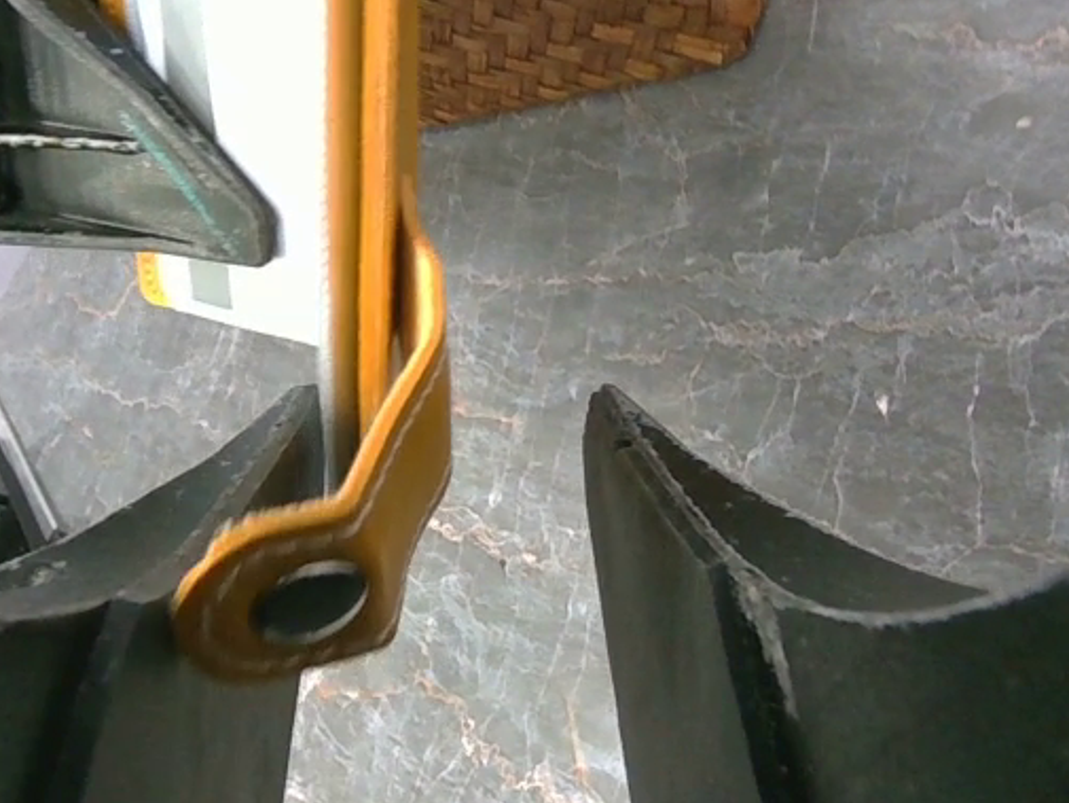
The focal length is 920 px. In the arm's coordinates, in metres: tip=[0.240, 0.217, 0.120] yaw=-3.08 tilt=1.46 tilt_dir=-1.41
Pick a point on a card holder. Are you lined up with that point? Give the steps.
Card holder: pixel (314, 551)
Going straight down, the gripper lands at: (760, 546)
Gap right in the image: about 0.024 m (measured in the arm's xy plane; from this camera angle, the point appears left of the landing spot)
Gap up in the image: about -0.039 m
Image right, in the arm's axes = (cos(yaw), sin(yaw)) = (cos(-3.08), sin(-3.08)) = (-0.998, -0.062)
Image up, in the arm's axes = (-sin(yaw), cos(yaw)) = (0.062, -0.998)
Move = gap right * image right + gap up * image up = 0.024 * (-0.998, -0.062) + (-0.039) * (0.062, -0.998) = (-0.026, 0.037) m
New position = tip + move = (0.240, 0.217) + (-0.026, 0.037) = (0.214, 0.254) m
Distance to move = sqrt((-0.026)^2 + 0.037^2) = 0.045 m
Lined up (within 0.02 m)? 0.045 >= 0.02, so no
